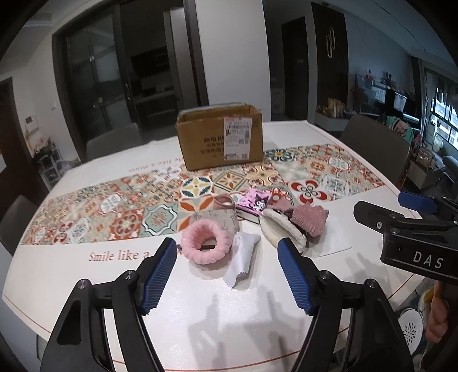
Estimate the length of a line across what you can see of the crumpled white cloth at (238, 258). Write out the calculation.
True size ≈ 3.0 cm
Endpoints: (231, 256), (251, 263)
Size in the image = √((251 - 231)² + (263 - 256)²) = 21 px
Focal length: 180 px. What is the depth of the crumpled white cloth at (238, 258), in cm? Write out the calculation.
Depth = focal length · true size / size in the image = 180 · 3.0 / 21 = 25.7 cm
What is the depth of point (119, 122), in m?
1.454
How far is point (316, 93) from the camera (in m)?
2.103
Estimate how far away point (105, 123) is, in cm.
140.8
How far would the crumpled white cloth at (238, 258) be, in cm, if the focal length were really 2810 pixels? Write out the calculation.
Depth = focal length · true size / size in the image = 2810 · 3.0 / 21 = 401.4 cm
